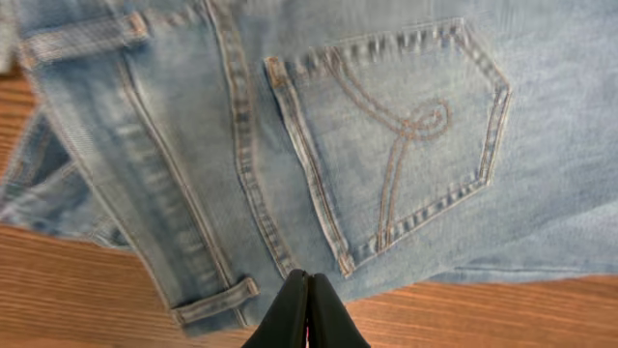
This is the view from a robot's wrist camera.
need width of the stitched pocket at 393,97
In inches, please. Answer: roughly 6.2 in
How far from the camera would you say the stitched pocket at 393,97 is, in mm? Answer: roughly 216 mm
